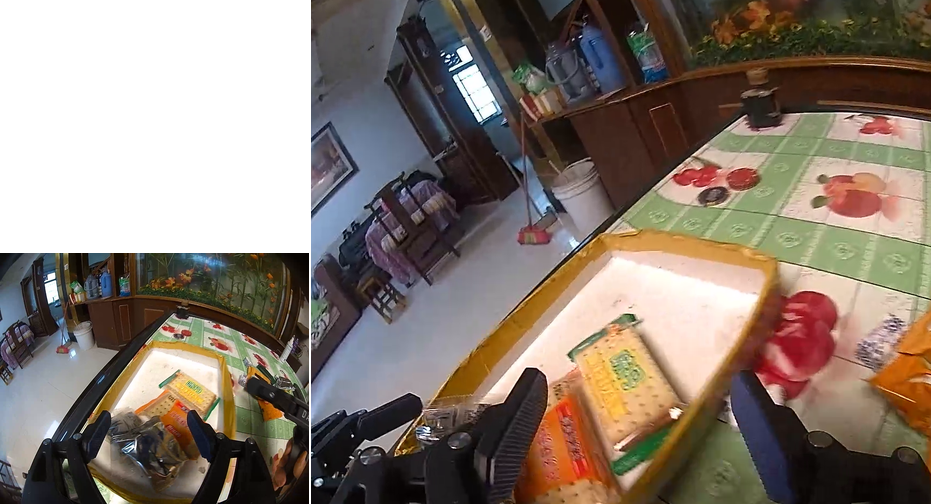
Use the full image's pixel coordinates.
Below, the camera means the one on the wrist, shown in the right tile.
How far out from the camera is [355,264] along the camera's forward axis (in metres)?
3.418

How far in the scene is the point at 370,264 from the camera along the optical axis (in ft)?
9.818

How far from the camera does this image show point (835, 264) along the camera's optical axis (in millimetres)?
218

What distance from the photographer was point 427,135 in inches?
156.75

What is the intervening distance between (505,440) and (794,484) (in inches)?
2.82

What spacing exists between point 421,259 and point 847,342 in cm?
338.3

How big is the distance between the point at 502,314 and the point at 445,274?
1.334 metres

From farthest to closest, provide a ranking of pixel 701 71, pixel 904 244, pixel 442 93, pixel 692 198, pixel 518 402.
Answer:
pixel 442 93, pixel 701 71, pixel 692 198, pixel 904 244, pixel 518 402

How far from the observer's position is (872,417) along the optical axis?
125 mm

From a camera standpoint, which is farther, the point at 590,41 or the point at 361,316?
the point at 361,316

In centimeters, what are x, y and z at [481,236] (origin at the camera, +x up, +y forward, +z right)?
(16.7, 299.9, -133.7)

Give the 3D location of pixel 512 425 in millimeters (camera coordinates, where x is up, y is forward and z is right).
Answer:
(-47, 80, -31)

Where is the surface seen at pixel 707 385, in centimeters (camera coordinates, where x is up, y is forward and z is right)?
(-6.3, 14.6, 4.1)

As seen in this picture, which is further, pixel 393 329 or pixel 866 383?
pixel 393 329

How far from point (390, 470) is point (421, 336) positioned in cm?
250.9

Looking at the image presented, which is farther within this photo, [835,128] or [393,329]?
[393,329]

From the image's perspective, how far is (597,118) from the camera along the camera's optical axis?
4.905 feet

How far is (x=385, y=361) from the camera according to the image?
2057 millimetres

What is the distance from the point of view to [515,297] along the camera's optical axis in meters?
1.887

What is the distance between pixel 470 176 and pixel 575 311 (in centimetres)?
394.5

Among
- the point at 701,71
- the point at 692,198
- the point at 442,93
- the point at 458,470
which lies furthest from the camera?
the point at 442,93

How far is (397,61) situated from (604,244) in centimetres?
493.8

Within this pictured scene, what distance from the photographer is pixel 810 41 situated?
83.3 centimetres
